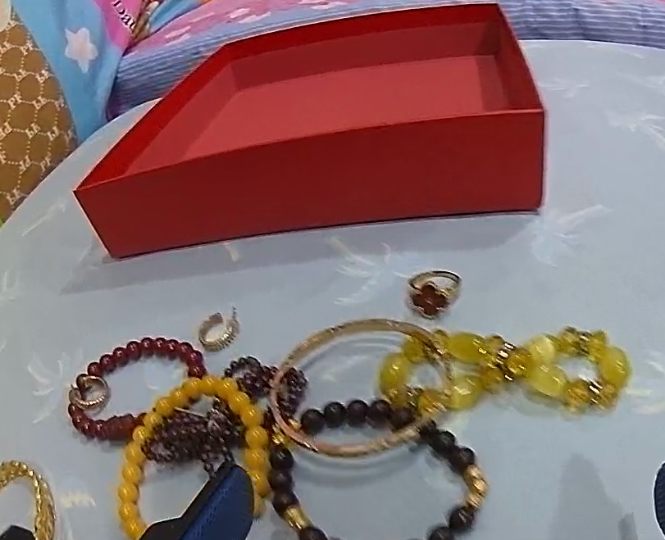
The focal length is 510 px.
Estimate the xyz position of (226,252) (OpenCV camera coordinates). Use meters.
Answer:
(-0.055, -0.009, 0.258)

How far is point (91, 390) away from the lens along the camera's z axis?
21.2cm

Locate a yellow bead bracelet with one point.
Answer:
(511, 370)

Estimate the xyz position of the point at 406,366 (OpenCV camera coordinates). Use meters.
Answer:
(0.025, 0.033, 0.171)

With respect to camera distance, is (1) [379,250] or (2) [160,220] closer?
(1) [379,250]

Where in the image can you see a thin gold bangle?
(354, 388)

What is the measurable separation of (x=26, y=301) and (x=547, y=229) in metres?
0.308

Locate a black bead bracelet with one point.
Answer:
[381, 487]

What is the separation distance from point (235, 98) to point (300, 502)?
373 mm

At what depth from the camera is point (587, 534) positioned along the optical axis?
0.114 metres

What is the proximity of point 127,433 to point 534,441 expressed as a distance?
0.151m

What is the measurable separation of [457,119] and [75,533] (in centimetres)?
22.3

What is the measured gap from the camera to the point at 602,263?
0.188 meters

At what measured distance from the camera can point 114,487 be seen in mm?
171

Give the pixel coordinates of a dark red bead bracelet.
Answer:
[136,388]

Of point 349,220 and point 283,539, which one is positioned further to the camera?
point 349,220

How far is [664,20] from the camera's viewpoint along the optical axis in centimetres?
38.3

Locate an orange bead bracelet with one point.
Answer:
(191, 444)

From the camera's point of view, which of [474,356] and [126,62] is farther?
[126,62]

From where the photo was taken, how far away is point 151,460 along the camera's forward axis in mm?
175

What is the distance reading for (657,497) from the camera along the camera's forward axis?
0.094m

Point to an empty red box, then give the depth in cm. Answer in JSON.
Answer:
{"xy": [320, 137], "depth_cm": 21.7}

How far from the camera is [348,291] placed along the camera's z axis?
0.698ft
